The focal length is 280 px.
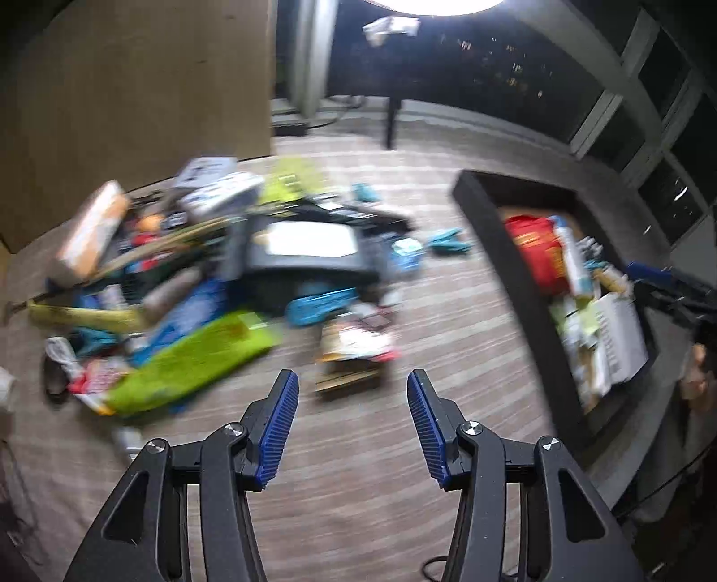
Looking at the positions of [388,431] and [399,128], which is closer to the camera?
[388,431]

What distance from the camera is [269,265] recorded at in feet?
0.688

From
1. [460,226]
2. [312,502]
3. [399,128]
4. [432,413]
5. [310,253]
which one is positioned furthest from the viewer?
[399,128]

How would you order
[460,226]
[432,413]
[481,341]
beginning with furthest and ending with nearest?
1. [460,226]
2. [481,341]
3. [432,413]

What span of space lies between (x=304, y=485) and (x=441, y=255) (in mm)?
258

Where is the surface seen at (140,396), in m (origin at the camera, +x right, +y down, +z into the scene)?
(-0.167, 0.072, 0.158)

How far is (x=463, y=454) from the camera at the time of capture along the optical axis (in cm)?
6.8

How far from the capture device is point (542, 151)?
1.736 ft

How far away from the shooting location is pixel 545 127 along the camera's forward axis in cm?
54.1

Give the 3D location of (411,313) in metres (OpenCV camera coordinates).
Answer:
(0.052, 0.009, 0.250)

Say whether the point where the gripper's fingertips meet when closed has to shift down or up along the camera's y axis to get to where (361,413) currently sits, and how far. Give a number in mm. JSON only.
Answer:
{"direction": "down", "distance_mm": 51}

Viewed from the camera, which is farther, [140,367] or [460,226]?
[460,226]

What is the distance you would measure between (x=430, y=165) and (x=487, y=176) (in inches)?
3.73

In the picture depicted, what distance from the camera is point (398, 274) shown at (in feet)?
0.877

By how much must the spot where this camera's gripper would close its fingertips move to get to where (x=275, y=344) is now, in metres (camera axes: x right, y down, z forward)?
(-0.065, -0.001, 0.087)

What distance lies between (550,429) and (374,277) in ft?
0.809

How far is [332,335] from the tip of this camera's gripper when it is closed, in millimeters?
85

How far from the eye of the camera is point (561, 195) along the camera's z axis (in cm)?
37.1

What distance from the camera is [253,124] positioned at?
27.9 centimetres

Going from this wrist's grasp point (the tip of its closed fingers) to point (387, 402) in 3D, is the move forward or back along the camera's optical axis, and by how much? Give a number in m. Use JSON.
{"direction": "forward", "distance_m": 0.081}

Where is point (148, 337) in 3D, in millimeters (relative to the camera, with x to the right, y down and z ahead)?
(-186, 31, 197)

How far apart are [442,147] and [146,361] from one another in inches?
19.85

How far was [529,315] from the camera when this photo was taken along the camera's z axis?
245mm

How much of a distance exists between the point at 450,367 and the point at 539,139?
0.759m

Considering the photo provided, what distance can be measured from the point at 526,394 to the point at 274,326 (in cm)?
25.3

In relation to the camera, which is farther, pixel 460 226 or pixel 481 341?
pixel 460 226

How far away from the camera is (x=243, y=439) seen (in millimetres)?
70
